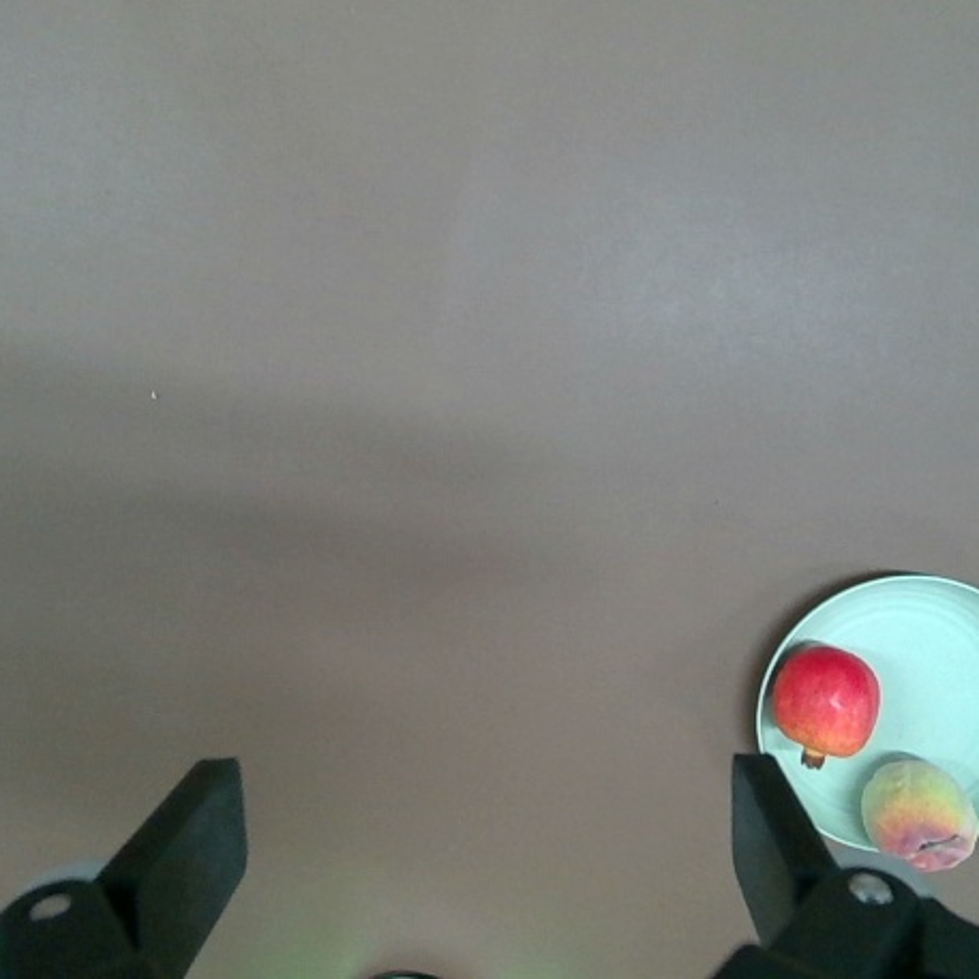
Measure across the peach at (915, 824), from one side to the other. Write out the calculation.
True size ~ 6.9 cm
Edges: (900, 856), (942, 771)
Size in pixels = sqrt((942 - 900)**2 + (856 - 771)**2) = 95 px
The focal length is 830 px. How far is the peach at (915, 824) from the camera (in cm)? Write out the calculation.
Distance from the camera = focal length * true size / size in pixels = 830 * 6.9 / 95 = 60.3 cm
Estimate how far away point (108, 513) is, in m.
0.65
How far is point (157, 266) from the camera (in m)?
0.62
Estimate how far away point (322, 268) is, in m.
0.62
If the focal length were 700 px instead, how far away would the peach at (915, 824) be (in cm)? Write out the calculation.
Distance from the camera = focal length * true size / size in pixels = 700 * 6.9 / 95 = 50.8 cm
